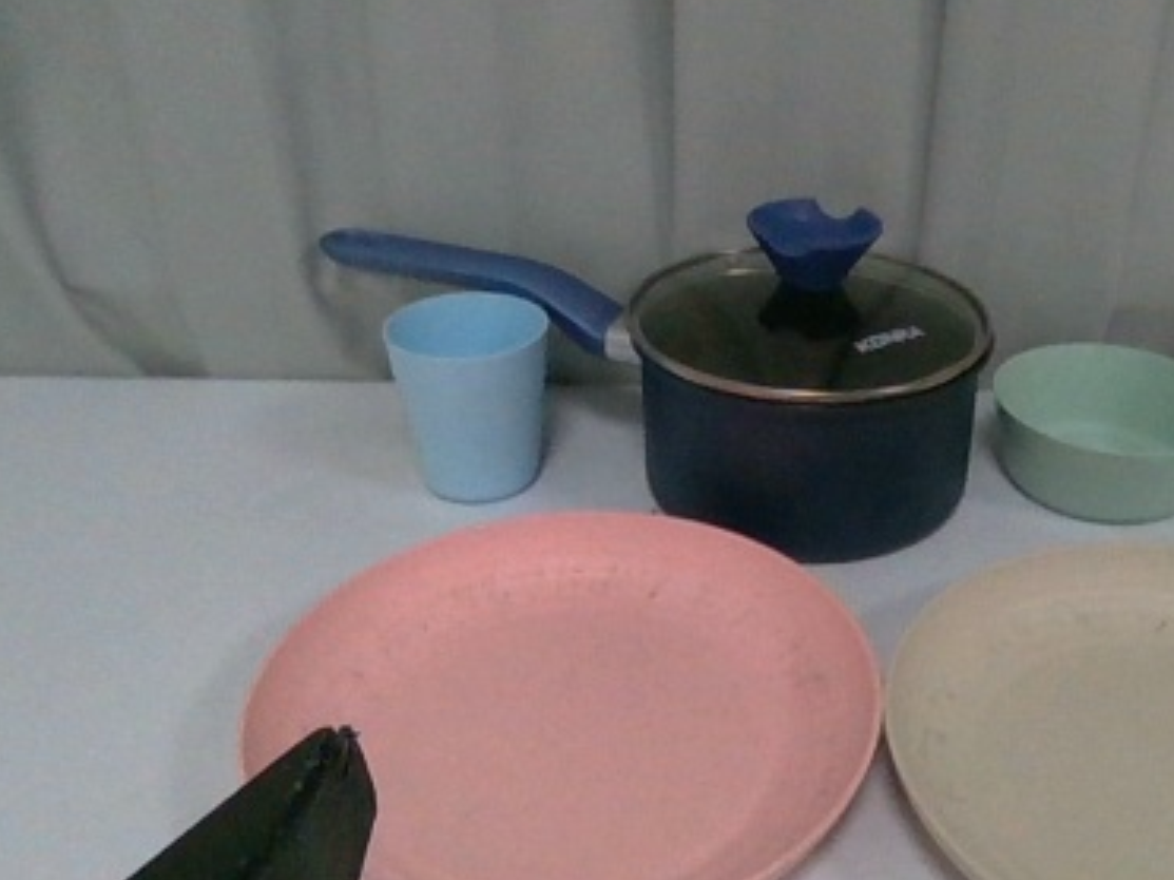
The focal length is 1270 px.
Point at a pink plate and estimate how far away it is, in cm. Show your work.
Pixel: (612, 716)
Edges: (245, 735), (878, 735)
Size in pixels = 878 − 245 = 633 px
True size ≈ 22.1 cm
Depth = focal length × true size / size in pixels = 1270 × 22.1 / 633 = 44.3 cm
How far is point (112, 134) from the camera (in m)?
0.62
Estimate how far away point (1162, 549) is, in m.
0.54
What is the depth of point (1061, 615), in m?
0.53
